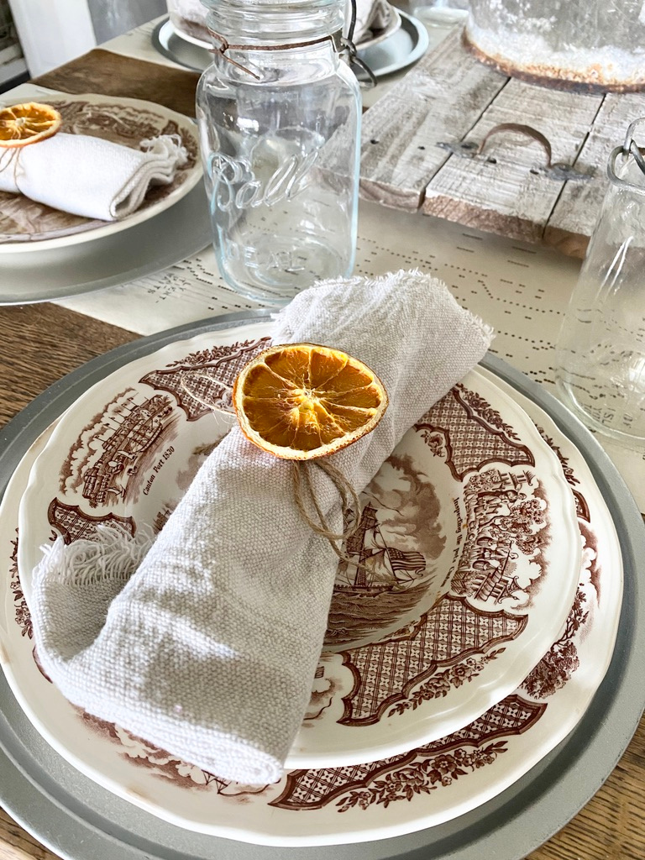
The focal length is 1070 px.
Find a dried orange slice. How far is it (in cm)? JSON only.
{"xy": [307, 400], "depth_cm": 43.4}
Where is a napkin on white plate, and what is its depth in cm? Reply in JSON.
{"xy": [243, 557], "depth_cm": 39.2}
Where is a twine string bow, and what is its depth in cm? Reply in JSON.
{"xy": [305, 484], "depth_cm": 42.3}
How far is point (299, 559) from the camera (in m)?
0.408
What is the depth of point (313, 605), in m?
0.397
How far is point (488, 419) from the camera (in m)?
0.487
